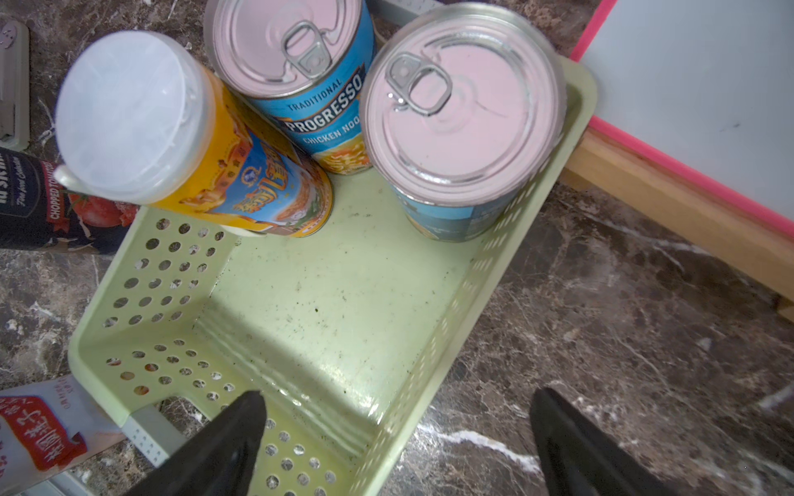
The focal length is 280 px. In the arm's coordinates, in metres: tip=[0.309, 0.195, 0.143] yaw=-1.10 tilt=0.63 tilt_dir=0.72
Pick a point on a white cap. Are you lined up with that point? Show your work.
White cap: pixel (193, 150)
Spot straight below the gripper: (423, 342)
Gap right in the image ~ -0.081 m
Gap up in the image ~ 0.088 m
Image right, in the arm's axes = (cos(yaw), sin(yaw)) = (cos(-1.10), sin(-1.10)) = (0.454, -0.891)
Image up, in the arm's axes = (-sin(yaw), cos(yaw)) = (0.891, 0.454)
Move = gap right * image right + gap up * image up = -0.081 * (0.454, -0.891) + 0.088 * (0.891, 0.454) = (0.042, 0.112) m
Goal = tip + move = (0.309, 0.195) + (0.042, 0.112) = (0.351, 0.307) m
Length of the move = sqrt(0.042**2 + 0.112**2) = 0.120 m
Lined up (within 0.02 m)? 0.120 >= 0.02, so no
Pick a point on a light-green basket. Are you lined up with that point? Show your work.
Light-green basket: pixel (336, 301)
Spot straight below the gripper: (423, 342)
Gap right in the image ~ -0.074 m
Gap up in the image ~ 0.029 m
Image right, in the arm's axes = (cos(yaw), sin(yaw)) = (cos(-1.10), sin(-1.10)) = (0.454, -0.891)
Image up, in the arm's axes = (-sin(yaw), cos(yaw)) = (0.891, 0.454)
Move = gap right * image right + gap up * image up = -0.074 * (0.454, -0.891) + 0.029 * (0.891, 0.454) = (-0.008, 0.079) m
Goal = tip + move = (0.309, 0.195) + (-0.008, 0.079) = (0.301, 0.274) m
Length of the move = sqrt((-0.008)**2 + 0.079**2) = 0.079 m
Lined up (within 0.02 m)? 0.079 >= 0.02, so no
